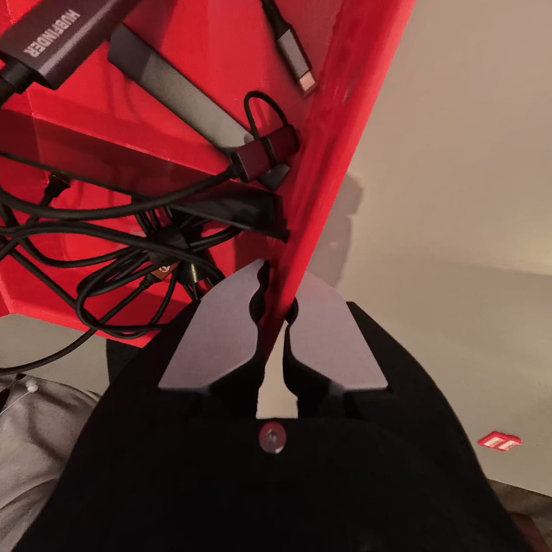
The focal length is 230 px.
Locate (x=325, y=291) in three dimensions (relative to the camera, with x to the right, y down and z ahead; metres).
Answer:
(0.022, 0.007, 0.101)

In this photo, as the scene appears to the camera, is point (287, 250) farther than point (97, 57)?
No

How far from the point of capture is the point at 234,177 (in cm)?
12.3

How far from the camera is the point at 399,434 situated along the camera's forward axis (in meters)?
0.054

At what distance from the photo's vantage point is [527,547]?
0.130 ft

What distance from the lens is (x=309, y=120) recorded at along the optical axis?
0.134 m

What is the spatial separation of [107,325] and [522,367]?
0.374m

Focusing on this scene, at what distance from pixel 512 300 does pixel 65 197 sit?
0.378 metres

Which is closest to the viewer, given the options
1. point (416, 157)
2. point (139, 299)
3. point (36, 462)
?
point (416, 157)

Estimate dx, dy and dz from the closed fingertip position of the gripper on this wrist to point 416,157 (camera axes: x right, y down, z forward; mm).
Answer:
(94, -71, 8)

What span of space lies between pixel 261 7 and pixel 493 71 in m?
0.131

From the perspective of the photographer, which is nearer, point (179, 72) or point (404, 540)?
point (404, 540)

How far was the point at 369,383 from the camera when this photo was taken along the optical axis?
2.56 inches

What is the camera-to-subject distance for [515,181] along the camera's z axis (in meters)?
0.154

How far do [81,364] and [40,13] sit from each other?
36.1cm

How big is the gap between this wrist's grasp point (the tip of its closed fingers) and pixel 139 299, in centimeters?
14.0

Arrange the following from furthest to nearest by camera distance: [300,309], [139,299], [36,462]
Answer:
[36,462] > [139,299] > [300,309]

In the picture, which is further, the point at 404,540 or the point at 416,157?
the point at 416,157

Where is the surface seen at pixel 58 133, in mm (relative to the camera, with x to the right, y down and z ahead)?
(-135, -89, 144)

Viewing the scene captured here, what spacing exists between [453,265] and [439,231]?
0.112ft

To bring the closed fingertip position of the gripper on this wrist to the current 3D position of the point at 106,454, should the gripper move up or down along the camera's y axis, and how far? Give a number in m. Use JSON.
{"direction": "down", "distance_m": 0.046}

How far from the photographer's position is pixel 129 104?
0.145m

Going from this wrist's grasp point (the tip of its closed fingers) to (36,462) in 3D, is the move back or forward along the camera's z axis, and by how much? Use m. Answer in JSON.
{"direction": "forward", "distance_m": 0.171}

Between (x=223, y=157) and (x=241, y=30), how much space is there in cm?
6.3

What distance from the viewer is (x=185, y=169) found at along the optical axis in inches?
6.06

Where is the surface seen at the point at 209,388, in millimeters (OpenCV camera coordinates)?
(-18, 31, 64)

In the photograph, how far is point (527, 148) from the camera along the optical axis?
145 millimetres
